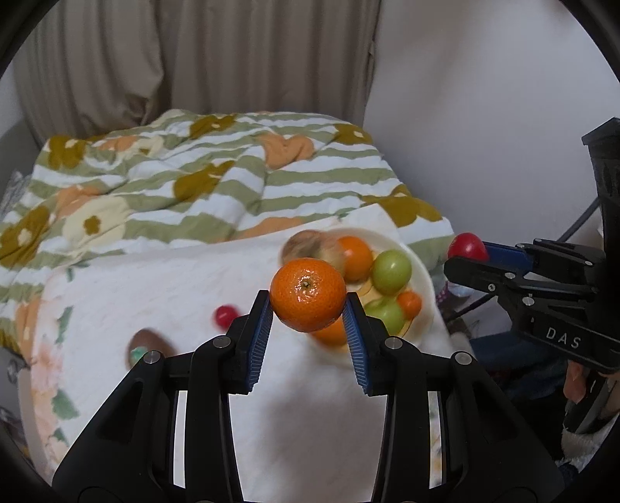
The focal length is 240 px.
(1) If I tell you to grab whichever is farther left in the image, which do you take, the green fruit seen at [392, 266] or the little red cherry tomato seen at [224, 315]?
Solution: the little red cherry tomato
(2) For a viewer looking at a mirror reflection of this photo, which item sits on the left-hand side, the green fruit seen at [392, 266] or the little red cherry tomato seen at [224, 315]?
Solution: the green fruit
